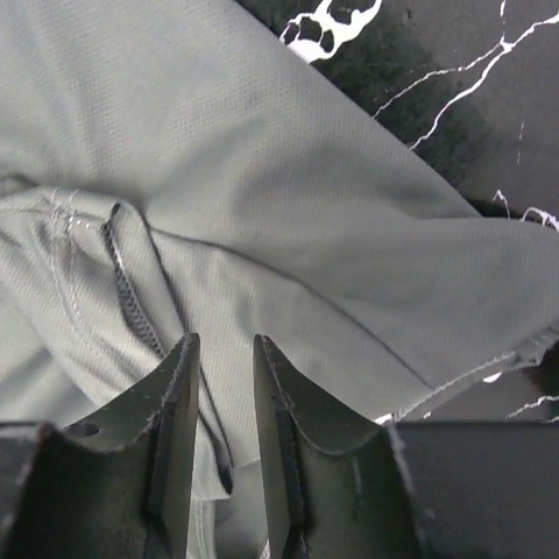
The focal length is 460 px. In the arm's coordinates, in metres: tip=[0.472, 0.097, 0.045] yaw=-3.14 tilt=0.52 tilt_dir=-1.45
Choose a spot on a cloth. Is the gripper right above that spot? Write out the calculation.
Cloth: at (204, 140)
Where the gripper would land: (231, 307)
Error right in the picture ≈ -0.010 m
Error up in the picture ≈ 0.062 m
Picture right, in the arm's axes = (cos(yaw), sin(yaw)) = (cos(-3.14), sin(-3.14)) = (-1.000, -0.002)
Picture up, in the arm's axes = (-sin(yaw), cos(yaw)) = (0.002, -1.000)
Move = error right * picture right + error up * picture up = -0.010 * (-1.000, -0.002) + 0.062 * (0.002, -1.000) = (0.010, -0.062) m
Goal = tip + move = (0.472, 0.097) + (0.010, -0.062) = (0.482, 0.035) m
Length of the move = sqrt(0.010^2 + (-0.062)^2) = 0.063 m
Lined up (within 0.02 m)? 0.063 >= 0.02, so no
